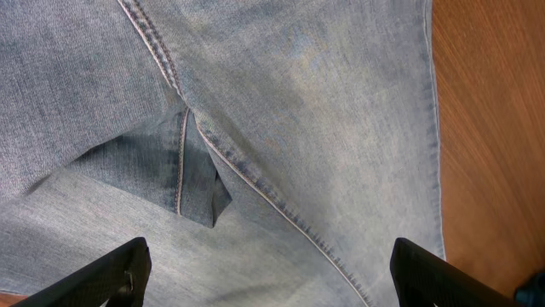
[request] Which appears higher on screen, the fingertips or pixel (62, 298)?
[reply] the fingertips
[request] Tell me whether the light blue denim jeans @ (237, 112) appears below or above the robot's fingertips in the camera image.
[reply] above
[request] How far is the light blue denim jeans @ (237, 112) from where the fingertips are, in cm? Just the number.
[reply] 14
